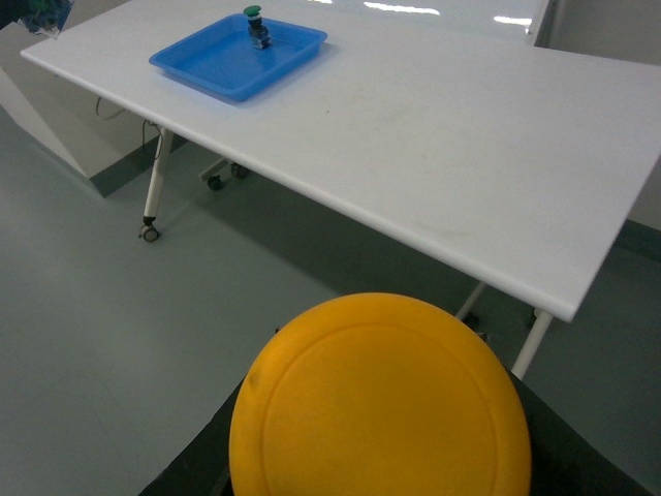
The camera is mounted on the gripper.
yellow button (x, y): x=379, y=398
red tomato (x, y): red tomato not visible
